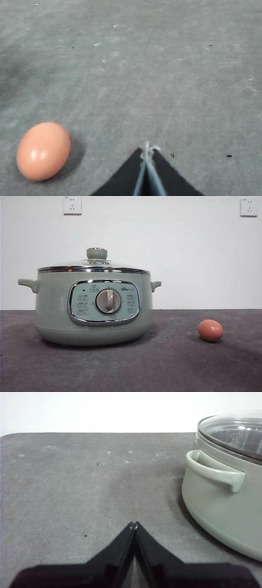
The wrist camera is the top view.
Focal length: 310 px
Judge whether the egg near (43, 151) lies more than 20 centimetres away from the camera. Yes.
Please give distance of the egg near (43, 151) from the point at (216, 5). Roughly 50.5 centimetres.
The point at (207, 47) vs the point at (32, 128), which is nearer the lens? The point at (32, 128).
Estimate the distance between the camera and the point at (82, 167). Roughly 29.0 centimetres.
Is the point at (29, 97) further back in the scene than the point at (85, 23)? No.
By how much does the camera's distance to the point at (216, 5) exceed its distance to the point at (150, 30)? Roughly 8.6 centimetres.
